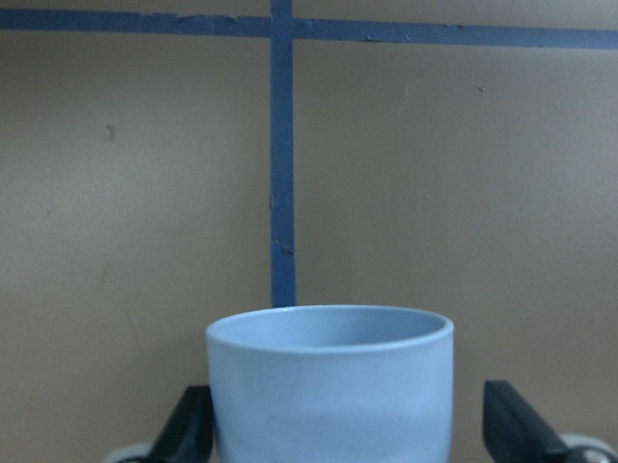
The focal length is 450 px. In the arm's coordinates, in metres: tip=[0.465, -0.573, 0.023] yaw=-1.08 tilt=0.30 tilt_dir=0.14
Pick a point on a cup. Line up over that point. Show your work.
Cup: pixel (316, 383)
Where the gripper would land: (344, 394)
Error right in the image ≈ -0.014 m
Error up in the image ≈ 0.010 m
Image right, in the arm's axes = (cos(yaw), sin(yaw)) = (cos(-1.08), sin(-1.08)) = (0.471, -0.882)
Image up, in the arm's axes = (-sin(yaw), cos(yaw)) = (0.882, 0.471)
Move = error right × image right + error up × image up = -0.014 × (0.471, -0.882) + 0.010 × (0.882, 0.471) = (0.002, 0.017) m
Goal = tip + move = (0.465, -0.573) + (0.002, 0.017) = (0.467, -0.556) m
Length of the move = √(0.002² + 0.017²) = 0.017 m
Lined up before the move (within 0.02 m)? 0.017 < 0.02, so yes
